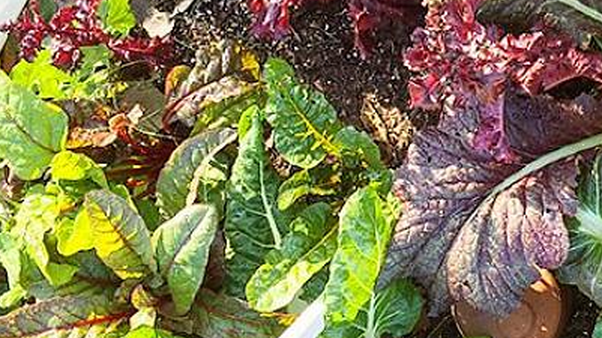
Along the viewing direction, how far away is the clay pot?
1.71 m

